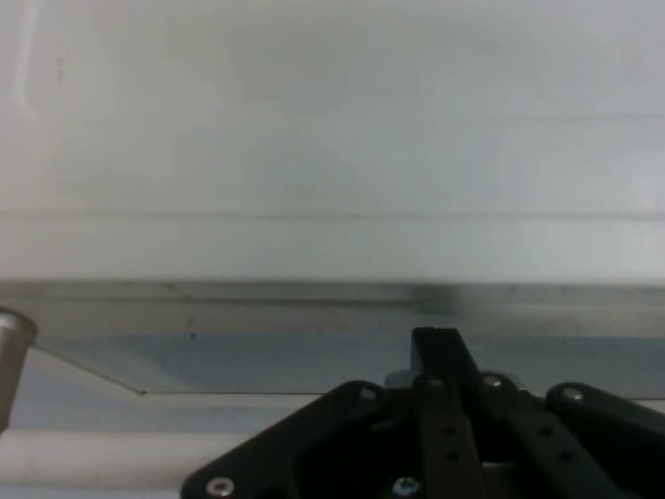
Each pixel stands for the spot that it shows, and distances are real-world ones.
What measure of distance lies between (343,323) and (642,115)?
0.370ft

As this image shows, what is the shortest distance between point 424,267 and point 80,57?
131 millimetres

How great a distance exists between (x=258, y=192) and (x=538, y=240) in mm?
83

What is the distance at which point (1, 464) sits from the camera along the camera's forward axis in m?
0.176

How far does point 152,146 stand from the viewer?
0.641ft

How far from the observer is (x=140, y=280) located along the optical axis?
7.13 inches

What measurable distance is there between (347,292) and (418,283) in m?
0.021

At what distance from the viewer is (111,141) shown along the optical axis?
0.196m

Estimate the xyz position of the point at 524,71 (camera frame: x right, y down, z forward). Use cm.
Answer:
(6.0, -5.6, 20.0)

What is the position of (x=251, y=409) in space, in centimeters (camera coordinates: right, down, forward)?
(-5.4, 10.7, 41.8)

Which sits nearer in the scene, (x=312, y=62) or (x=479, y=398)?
(x=479, y=398)

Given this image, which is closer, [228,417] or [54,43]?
[54,43]

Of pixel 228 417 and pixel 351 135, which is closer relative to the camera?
pixel 351 135

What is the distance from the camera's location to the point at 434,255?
18.0cm

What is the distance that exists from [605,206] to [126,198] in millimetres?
141

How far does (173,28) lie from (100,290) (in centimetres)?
8.9

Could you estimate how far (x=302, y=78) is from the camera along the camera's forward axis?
7.97 inches

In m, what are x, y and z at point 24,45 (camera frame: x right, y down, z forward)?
(-0.101, -0.067, 0.209)

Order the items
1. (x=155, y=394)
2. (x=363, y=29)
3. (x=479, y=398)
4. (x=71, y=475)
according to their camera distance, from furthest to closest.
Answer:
(x=155, y=394) > (x=363, y=29) > (x=71, y=475) > (x=479, y=398)

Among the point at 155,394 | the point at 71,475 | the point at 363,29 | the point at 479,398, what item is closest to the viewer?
the point at 479,398

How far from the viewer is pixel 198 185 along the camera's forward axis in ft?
0.624

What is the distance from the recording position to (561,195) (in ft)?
0.609

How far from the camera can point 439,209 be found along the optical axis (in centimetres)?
18.5
